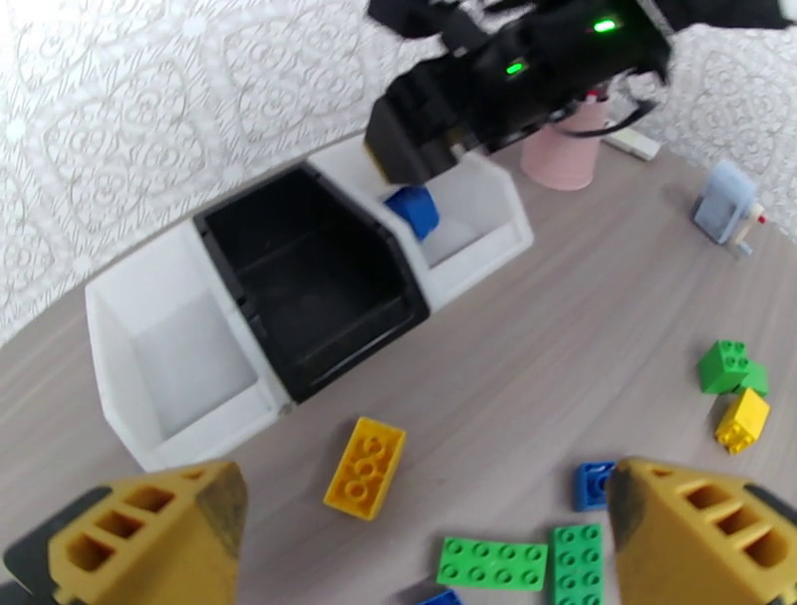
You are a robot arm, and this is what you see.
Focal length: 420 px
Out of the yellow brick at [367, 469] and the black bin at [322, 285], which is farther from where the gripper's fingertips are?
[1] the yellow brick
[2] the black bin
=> [2] the black bin
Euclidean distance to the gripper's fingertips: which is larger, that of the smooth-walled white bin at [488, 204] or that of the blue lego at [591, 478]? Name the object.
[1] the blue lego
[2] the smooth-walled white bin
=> [2] the smooth-walled white bin
